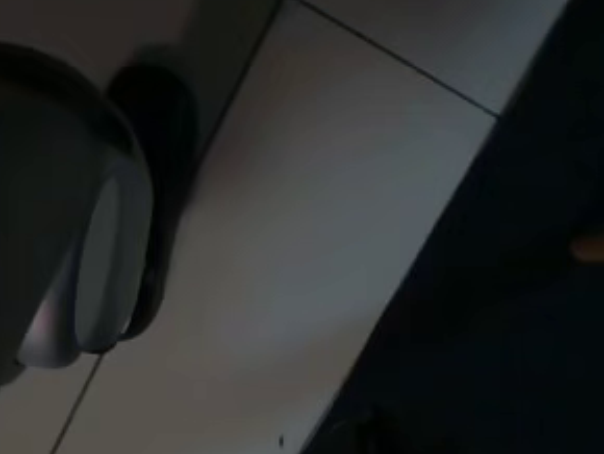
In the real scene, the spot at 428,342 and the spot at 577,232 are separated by 6 in, point to point.
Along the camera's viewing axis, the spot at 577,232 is 25 in out.
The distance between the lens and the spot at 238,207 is 24 in.
